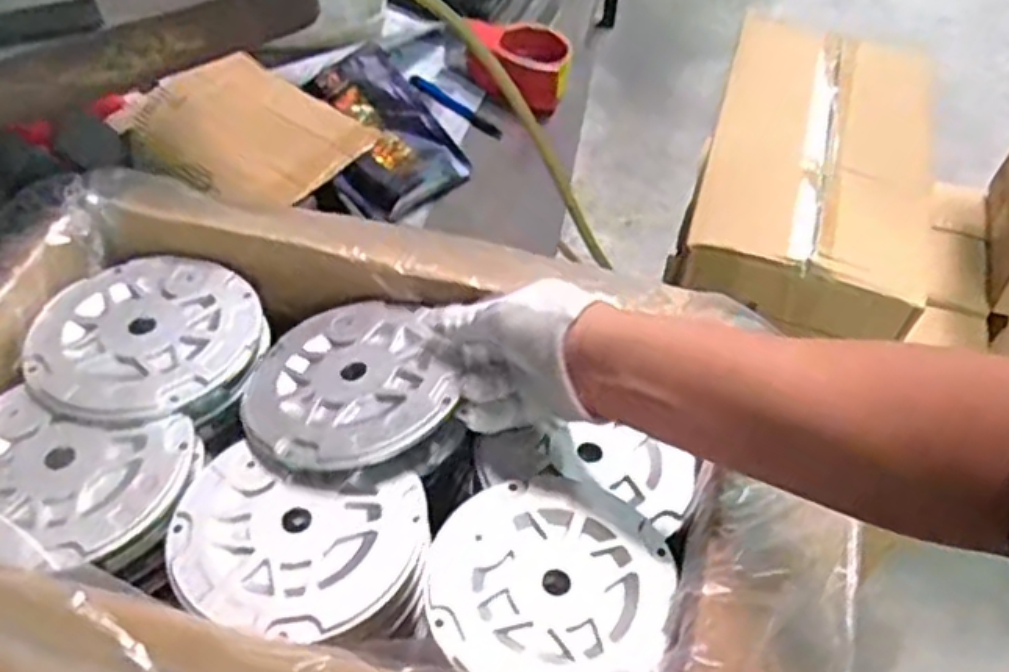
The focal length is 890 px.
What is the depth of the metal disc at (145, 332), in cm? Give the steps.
Edges: (21, 346), (270, 345)
Actual span ≈ 15.4 cm
Span in pixels = √((270 - 21)² + (346 - 345)²) = 249 px
Depth = focal length × actual span / span in pixels = 890 × 15.4 / 249 = 55.0 cm
